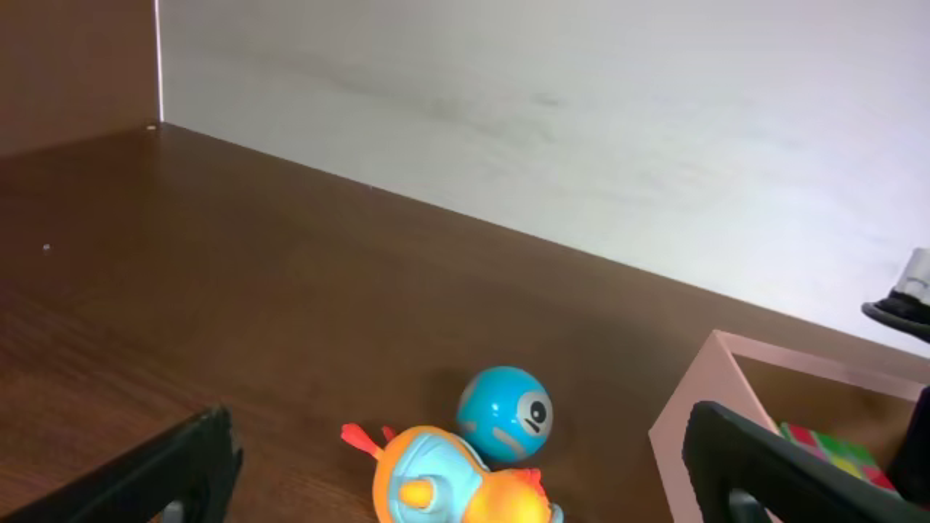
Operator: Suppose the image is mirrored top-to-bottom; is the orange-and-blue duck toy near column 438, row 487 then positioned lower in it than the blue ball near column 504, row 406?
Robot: no
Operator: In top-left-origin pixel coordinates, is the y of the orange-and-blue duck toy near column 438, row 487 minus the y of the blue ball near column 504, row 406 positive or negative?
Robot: positive
